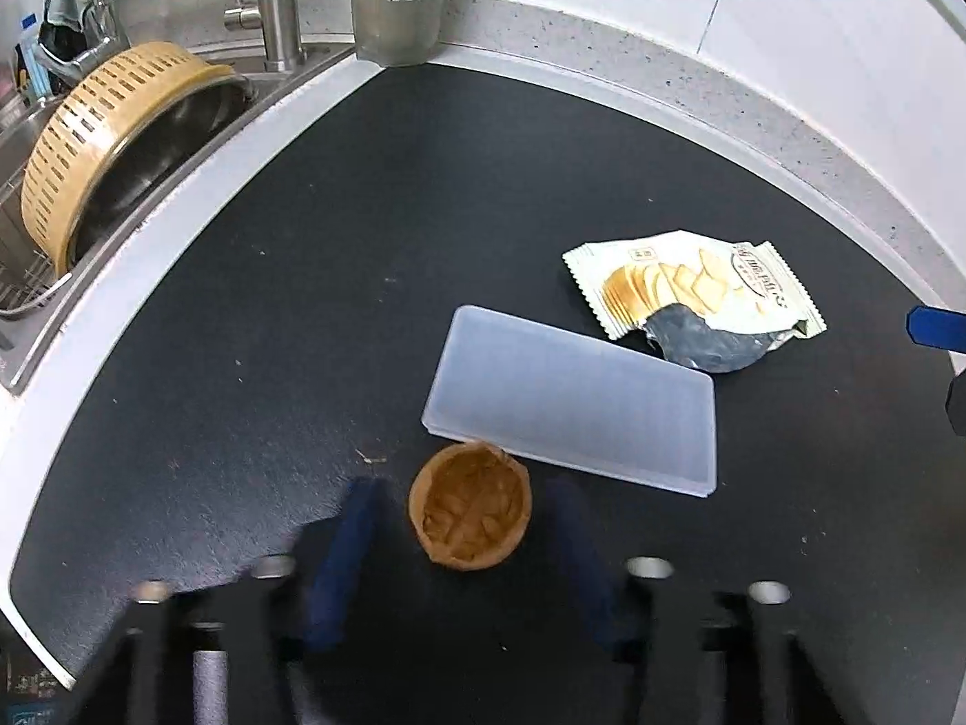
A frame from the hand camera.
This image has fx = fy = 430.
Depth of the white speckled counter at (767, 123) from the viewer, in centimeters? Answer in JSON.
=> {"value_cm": 27}
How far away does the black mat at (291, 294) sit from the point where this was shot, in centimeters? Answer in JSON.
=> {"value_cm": 16}
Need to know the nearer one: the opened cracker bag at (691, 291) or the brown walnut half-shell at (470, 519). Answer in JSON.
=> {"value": "brown walnut half-shell"}
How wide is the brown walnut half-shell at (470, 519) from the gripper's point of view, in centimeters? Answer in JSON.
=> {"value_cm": 4}
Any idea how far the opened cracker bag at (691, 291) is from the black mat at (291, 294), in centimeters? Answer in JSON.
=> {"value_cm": 16}
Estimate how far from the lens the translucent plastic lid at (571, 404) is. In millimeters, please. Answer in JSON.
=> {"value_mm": 142}
